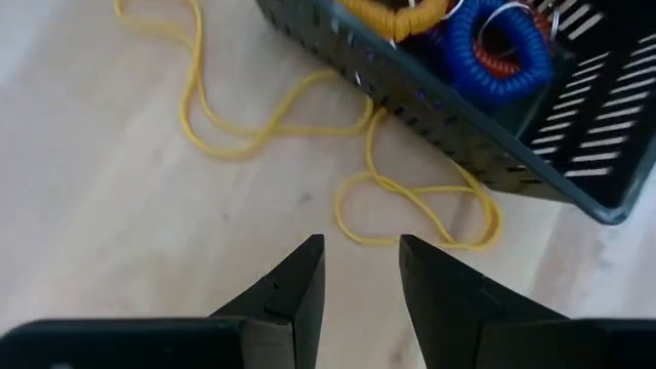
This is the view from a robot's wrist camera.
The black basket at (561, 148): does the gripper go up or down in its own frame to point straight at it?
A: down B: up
B: up
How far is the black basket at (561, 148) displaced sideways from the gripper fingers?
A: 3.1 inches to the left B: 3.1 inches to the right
B: 3.1 inches to the right
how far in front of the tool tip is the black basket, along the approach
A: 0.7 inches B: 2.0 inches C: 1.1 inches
C: 1.1 inches
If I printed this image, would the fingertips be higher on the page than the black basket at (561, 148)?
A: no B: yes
A: no
